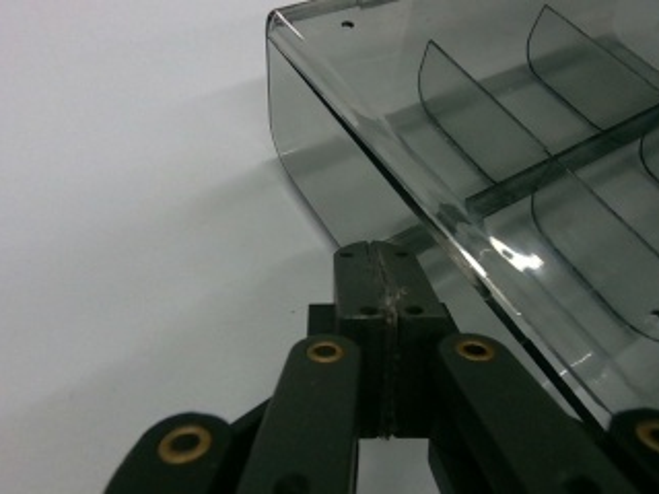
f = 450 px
What distance separates pixel (3,200) from the camera? [mm] A rough figure will do. Digits only.
134
From the viewpoint of this shot, is pixel (198,344) under 52 mm away? True or false?
False
Say the depth of pixel (110,334). [mm] A rough figure will do. Digits only.
116
Find how much deeper pixel (77,66) is than pixel (289,291) in this image. [mm] A rough figure will do. Digits only.
39
Tell me how far into the scene pixel (196,353) sits, measured from the camera. [mm] A rough figure will do. Digits only.
116
Give me the depth of pixel (128,276). [mm] A rough figure will do. Digits only.
125
how far away is pixel (198,344) from pixel (3,200)
[mm] A rough figure will do. Digits only.
77
